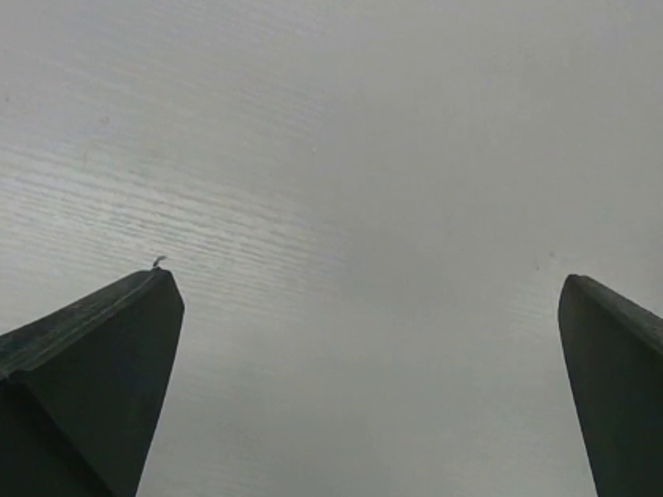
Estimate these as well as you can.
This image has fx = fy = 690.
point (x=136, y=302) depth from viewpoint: 129 millimetres.
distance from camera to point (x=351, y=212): 335 millimetres.
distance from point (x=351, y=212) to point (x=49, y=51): 153 millimetres.
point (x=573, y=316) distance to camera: 135 millimetres.
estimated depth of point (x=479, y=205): 354 millimetres.
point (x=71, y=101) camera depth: 306 millimetres.
